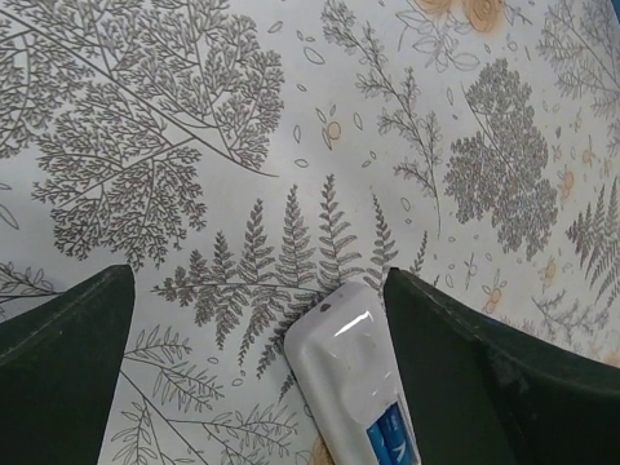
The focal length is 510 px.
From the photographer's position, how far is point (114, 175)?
0.164 meters

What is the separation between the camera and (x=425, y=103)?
249mm

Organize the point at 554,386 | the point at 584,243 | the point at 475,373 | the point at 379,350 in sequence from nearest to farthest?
the point at 554,386 < the point at 475,373 < the point at 379,350 < the point at 584,243

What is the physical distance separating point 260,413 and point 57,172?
13.3cm

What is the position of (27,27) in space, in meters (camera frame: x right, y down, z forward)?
(-0.083, -0.061, 0.141)

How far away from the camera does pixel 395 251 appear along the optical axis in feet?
0.837

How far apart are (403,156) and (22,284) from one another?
173 millimetres

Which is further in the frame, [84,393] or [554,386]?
[84,393]

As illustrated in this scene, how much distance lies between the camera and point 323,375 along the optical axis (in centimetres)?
21.6

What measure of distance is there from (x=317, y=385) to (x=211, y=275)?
6.8cm

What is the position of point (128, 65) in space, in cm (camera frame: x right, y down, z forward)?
(-6.0, -5.5, 16.0)

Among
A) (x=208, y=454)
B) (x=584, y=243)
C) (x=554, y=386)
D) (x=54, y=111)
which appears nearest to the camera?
(x=554, y=386)

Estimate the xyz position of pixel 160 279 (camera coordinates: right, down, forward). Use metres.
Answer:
(-0.054, 0.017, 0.181)

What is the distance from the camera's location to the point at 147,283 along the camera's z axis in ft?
0.586

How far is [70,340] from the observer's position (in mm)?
101

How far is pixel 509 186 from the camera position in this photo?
30.4cm

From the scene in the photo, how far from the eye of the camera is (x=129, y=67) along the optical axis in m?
0.161

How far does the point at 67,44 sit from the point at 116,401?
12.3 centimetres

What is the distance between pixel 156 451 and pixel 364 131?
159 millimetres

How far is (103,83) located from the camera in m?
0.157

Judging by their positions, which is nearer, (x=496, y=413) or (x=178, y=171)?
(x=496, y=413)

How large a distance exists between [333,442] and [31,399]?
0.176 metres

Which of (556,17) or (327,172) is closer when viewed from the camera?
(327,172)
